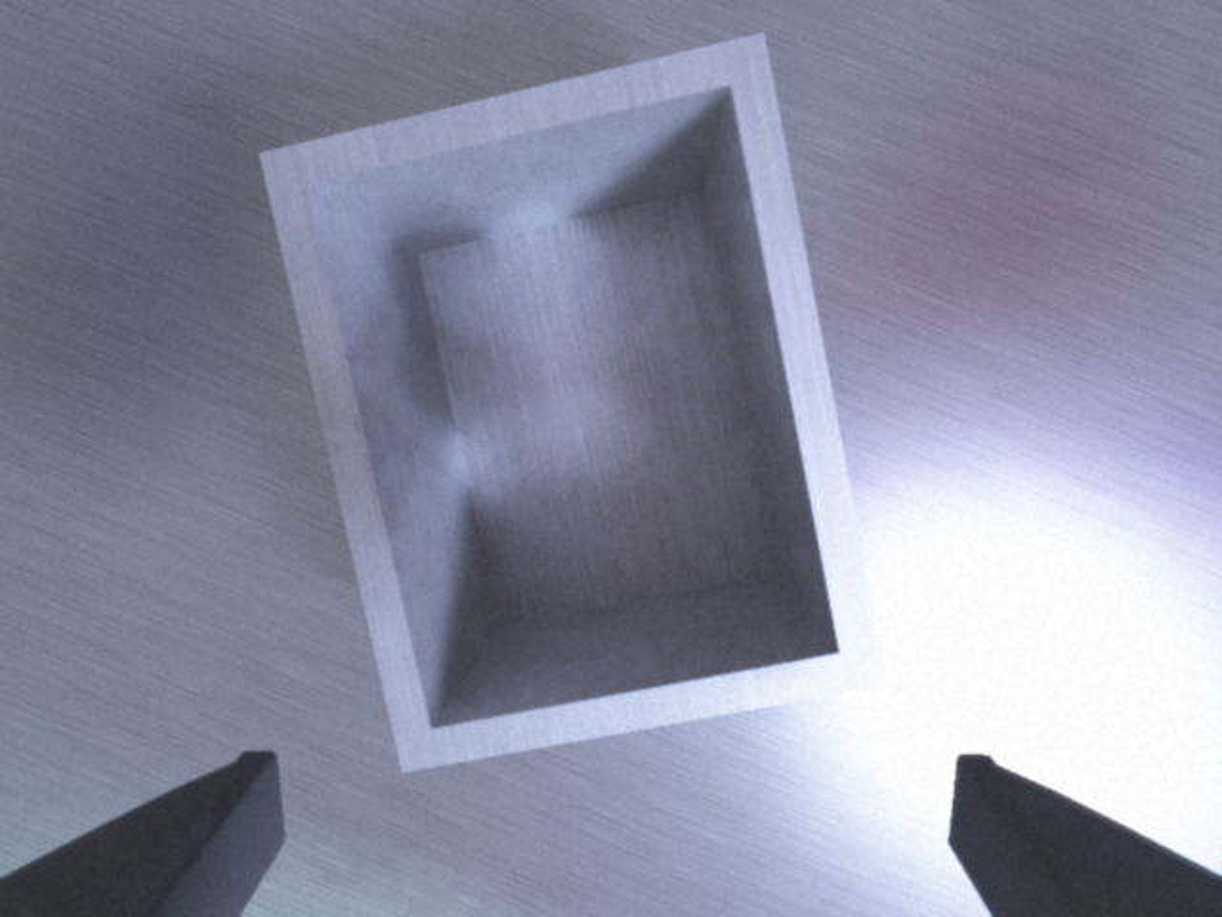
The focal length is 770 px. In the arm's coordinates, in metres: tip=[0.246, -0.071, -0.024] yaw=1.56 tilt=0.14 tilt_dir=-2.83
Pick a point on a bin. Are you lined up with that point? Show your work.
Bin: at (579, 407)
Spot straight below the gripper: (624, 702)
Error right in the image ≈ -0.014 m
Error up in the image ≈ 0.052 m
Image right, in the arm's axes = (cos(yaw), sin(yaw)) = (cos(1.56), sin(1.56)) = (0.011, 1.000)
Image up, in the arm's axes = (-sin(yaw), cos(yaw)) = (-1.000, 0.011)
Move = error right × image right + error up × image up = -0.014 × (0.011, 1.000) + 0.052 × (-1.000, 0.011) = (-0.052, -0.013) m
Goal = tip + move = (0.246, -0.071) + (-0.052, -0.013) = (0.194, -0.084) m
Distance to move = √((-0.052)² + (-0.013)²) = 0.054 m
Lined up (within 0.02 m)? 0.054 ≥ 0.02, so no
